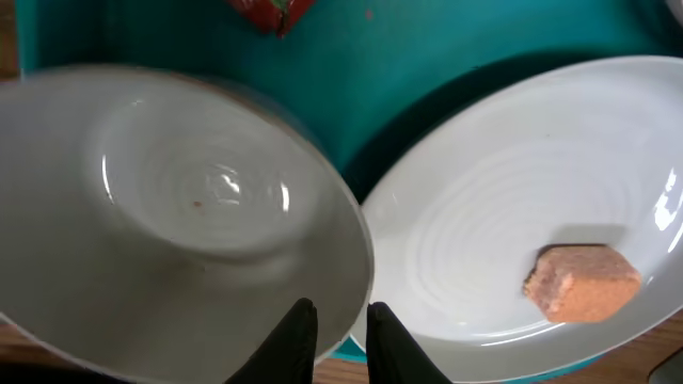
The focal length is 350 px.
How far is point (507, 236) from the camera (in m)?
0.17
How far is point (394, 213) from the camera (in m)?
0.15
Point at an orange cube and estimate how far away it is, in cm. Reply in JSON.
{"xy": [582, 283], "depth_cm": 15.6}
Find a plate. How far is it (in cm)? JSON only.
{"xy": [481, 213], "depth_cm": 15.8}
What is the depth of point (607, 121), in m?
0.14
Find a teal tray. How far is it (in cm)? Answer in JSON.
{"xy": [192, 38], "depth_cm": 10.9}
